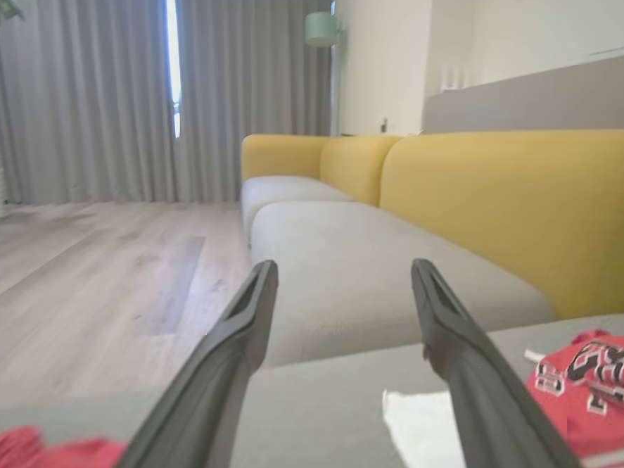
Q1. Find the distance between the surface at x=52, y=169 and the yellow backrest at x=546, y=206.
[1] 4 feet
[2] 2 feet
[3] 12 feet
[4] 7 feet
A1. 3

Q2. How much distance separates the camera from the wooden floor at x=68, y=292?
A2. 5 feet

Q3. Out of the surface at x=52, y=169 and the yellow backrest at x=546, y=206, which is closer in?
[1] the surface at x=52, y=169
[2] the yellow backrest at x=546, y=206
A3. 2

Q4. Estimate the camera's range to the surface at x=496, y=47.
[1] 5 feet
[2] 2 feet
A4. 1

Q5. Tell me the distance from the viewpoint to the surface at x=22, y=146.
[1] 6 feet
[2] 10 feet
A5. 2

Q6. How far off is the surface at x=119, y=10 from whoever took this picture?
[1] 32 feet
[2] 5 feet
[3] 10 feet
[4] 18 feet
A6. 3

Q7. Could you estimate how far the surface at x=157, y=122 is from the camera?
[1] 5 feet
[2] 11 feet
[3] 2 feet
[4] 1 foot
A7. 2

